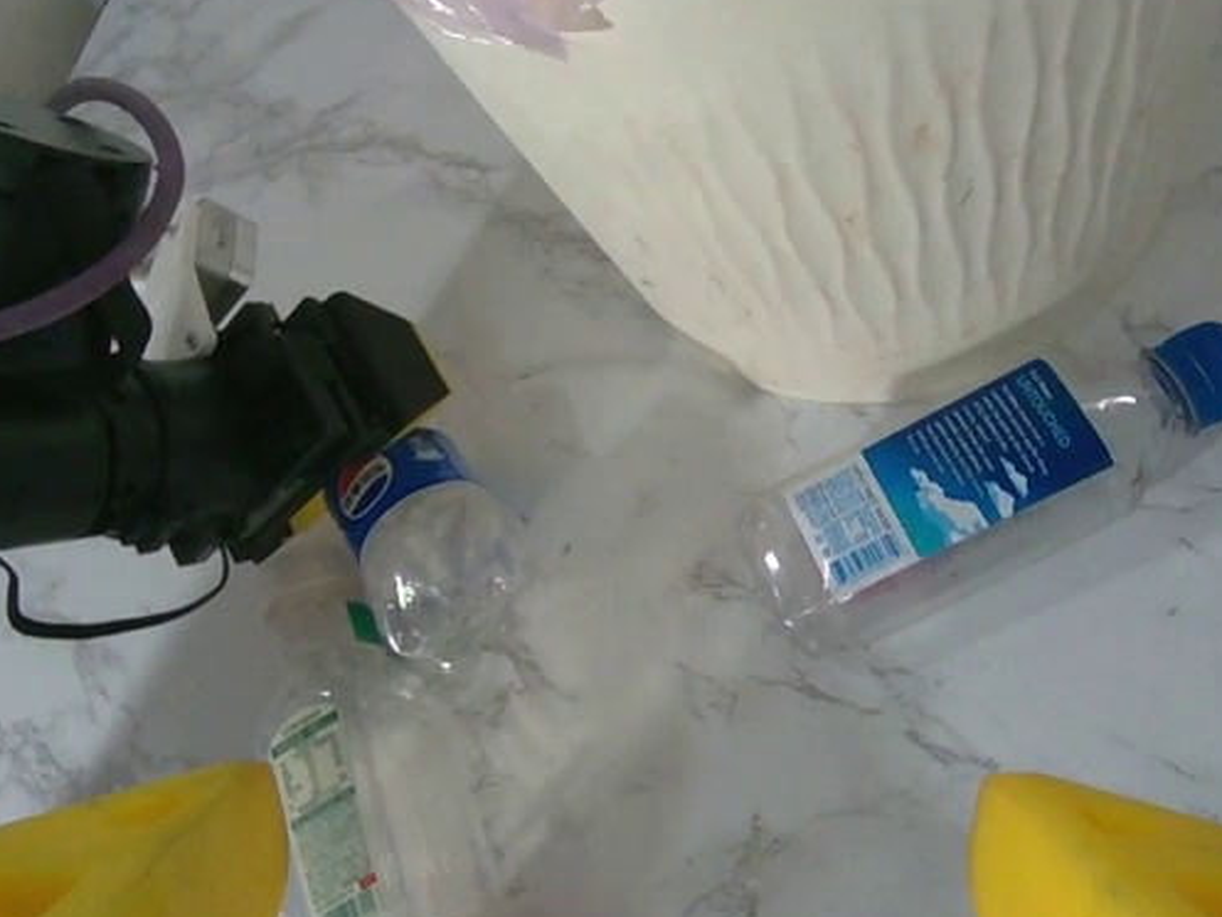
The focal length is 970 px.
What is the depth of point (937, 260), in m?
0.28
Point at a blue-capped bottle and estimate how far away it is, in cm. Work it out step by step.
Position in the image: (434, 543)
Edge pixels: (364, 591), (505, 505)
Apparent size = √((505 - 364)² + (591 - 505)²) = 165 px
True size ≈ 6.1 cm
Depth = focal length · true size / apparent size = 970 · 6.1 / 165 = 35.9 cm
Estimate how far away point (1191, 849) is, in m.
0.07
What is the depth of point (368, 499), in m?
0.36
